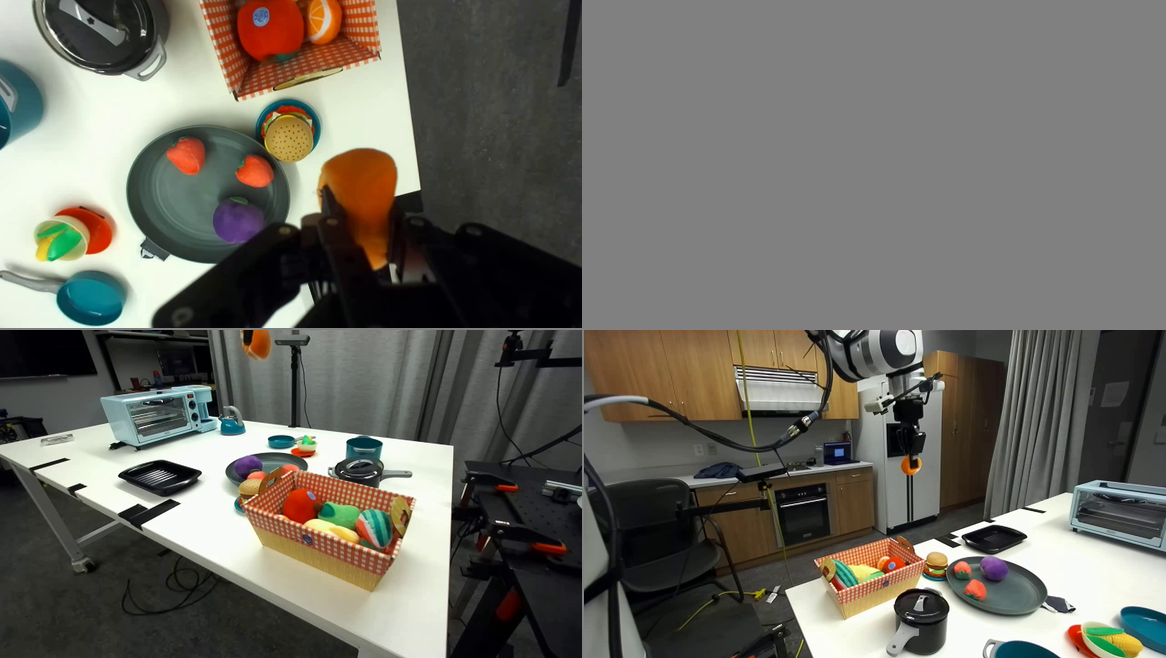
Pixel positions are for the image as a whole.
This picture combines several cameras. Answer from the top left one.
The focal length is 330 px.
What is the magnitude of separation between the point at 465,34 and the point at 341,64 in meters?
1.076

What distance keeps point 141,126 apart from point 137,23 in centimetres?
17.6

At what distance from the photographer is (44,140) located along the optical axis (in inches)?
19.61

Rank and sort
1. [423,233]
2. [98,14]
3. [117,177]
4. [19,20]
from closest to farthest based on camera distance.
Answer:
[423,233], [98,14], [19,20], [117,177]

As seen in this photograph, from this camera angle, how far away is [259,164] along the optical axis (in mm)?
496

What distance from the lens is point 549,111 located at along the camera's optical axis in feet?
4.517

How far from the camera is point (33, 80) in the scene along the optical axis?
461 mm

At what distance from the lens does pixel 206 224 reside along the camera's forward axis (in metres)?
0.579

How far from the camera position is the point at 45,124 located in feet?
1.604

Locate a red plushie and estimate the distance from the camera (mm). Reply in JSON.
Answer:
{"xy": [270, 30], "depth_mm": 384}

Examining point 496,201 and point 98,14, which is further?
point 496,201

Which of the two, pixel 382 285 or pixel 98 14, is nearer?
pixel 382 285

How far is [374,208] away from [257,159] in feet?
1.206

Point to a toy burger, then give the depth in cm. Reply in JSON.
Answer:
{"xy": [288, 137], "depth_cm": 46.4}

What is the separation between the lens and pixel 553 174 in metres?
1.518

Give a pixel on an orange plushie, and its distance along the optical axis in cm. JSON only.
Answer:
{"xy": [363, 177], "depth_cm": 14.9}

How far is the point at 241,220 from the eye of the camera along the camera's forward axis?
51.3 centimetres

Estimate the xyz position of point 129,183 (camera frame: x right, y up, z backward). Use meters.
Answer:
(-0.247, -0.030, -0.506)

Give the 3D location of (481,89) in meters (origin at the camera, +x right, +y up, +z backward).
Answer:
(0.755, 0.301, -1.329)

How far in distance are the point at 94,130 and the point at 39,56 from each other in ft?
0.380
